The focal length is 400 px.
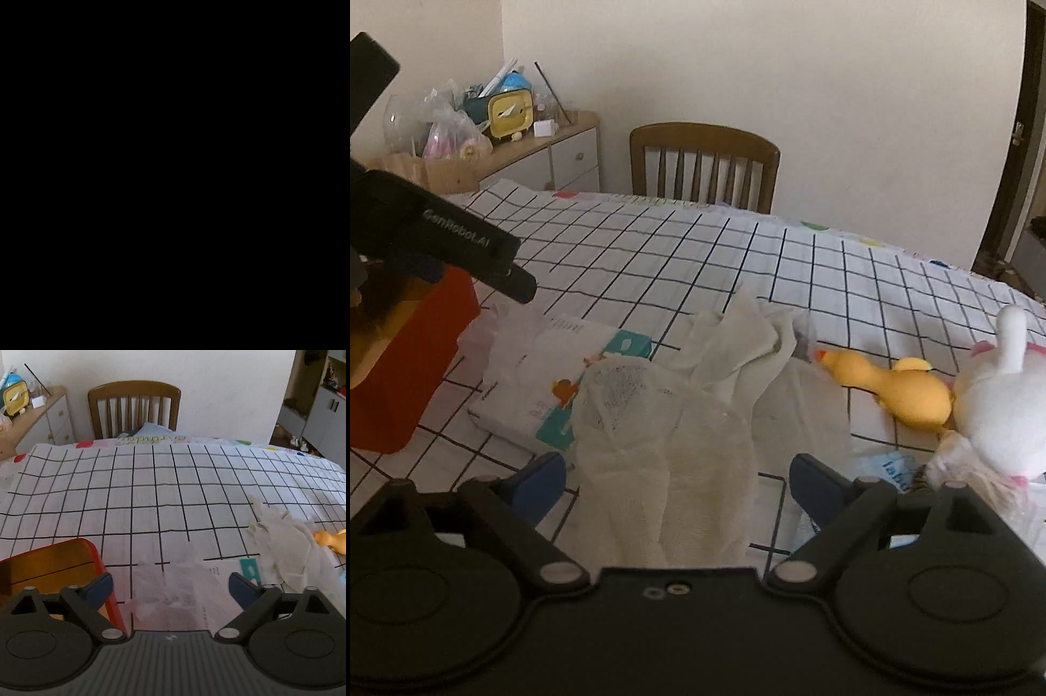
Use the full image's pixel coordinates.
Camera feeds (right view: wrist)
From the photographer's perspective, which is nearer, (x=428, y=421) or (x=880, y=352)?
(x=428, y=421)

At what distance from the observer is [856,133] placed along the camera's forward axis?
0.969 m

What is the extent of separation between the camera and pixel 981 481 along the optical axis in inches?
6.96

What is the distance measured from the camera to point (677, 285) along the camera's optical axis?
0.387m

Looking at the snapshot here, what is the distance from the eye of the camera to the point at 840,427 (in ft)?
0.848

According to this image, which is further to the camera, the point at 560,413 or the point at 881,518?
the point at 560,413

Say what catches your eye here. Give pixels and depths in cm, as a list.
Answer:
- white cloth [667,460]: 18.2 cm
- white plush toy [1009,408]: 19.6 cm
- red box [373,408]: 19.2 cm

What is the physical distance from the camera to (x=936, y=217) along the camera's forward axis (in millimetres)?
1051

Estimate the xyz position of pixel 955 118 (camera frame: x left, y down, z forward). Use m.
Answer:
(-0.755, -0.677, 0.842)

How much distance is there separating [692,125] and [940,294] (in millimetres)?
844

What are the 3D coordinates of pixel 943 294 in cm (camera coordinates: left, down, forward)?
(-29.8, -6.7, 41.6)

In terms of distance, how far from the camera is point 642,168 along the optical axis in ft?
3.645

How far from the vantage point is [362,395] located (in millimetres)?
183

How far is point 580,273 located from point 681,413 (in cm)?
25.3

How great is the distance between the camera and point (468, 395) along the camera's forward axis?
10.30 inches

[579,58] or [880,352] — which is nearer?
[880,352]

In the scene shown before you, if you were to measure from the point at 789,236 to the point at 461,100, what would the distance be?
920 millimetres

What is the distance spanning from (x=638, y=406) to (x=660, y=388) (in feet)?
0.050
